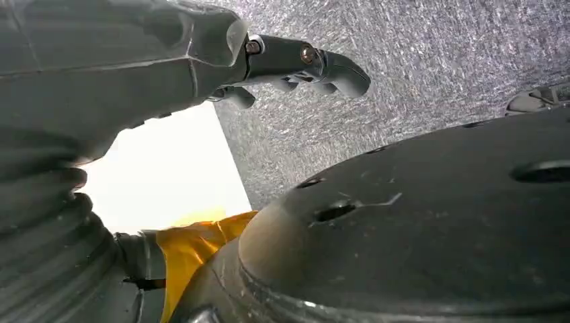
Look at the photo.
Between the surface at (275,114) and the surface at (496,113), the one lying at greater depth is the surface at (275,114).
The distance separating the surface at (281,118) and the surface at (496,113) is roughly 48.8 centimetres.
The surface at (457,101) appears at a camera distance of 47.4 centimetres.
